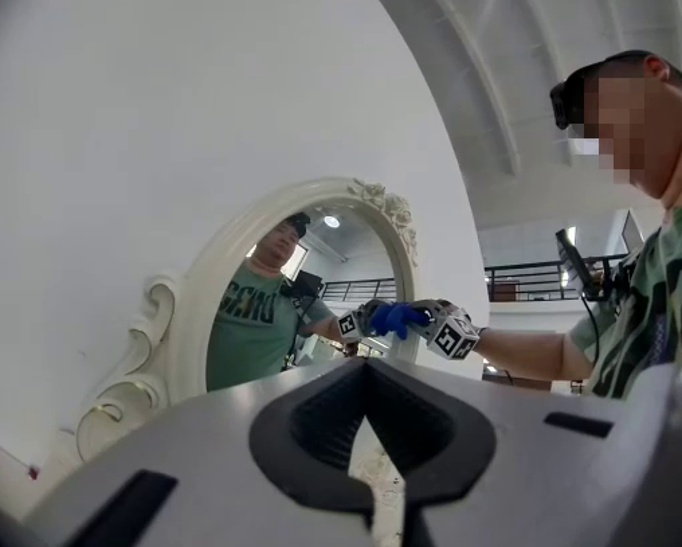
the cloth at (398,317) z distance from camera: 0.499 m
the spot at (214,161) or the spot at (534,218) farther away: the spot at (534,218)
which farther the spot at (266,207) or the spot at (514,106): the spot at (514,106)
